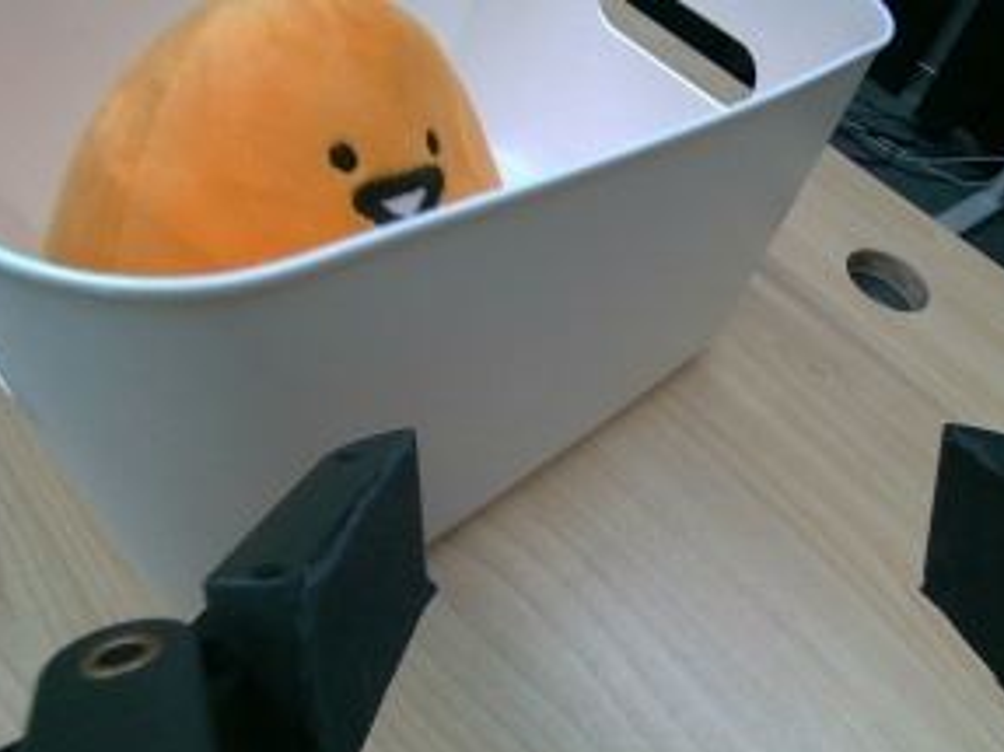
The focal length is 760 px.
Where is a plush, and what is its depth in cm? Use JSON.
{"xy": [267, 131], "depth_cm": 15.0}
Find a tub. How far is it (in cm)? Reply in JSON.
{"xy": [484, 316], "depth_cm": 15.8}
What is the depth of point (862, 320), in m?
0.384
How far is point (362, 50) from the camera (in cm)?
15.9
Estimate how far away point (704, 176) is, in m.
0.186
